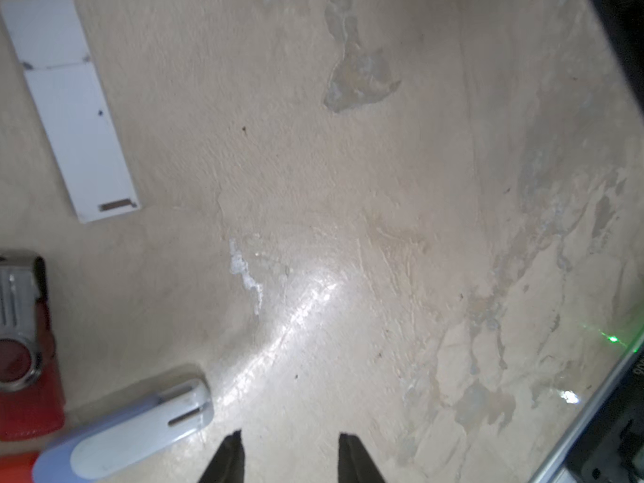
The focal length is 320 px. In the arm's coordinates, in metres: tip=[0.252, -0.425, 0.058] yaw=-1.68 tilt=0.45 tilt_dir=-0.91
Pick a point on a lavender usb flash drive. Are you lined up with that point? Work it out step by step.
Lavender usb flash drive: at (122, 432)
Going straight down, the gripper lands at: (265, 387)
Gap right in the picture ≈ -0.052 m
Gap up in the picture ≈ -0.004 m
Picture right, in the arm's axes = (cos(yaw), sin(yaw)) = (cos(-1.68), sin(-1.68)) = (-0.109, -0.994)
Picture up, in the arm's axes = (-sin(yaw), cos(yaw)) = (0.994, -0.109)
Move = gap right · picture right + gap up · picture up = -0.052 · (-0.109, -0.994) + (-0.004) · (0.994, -0.109) = (0.002, 0.052) m
New position = tip + move = (0.252, -0.425) + (0.002, 0.052) = (0.254, -0.373) m
Distance to move = √(0.002² + 0.052²) = 0.052 m
Lined up (within 0.02 m)? 0.052 ≥ 0.02, so no
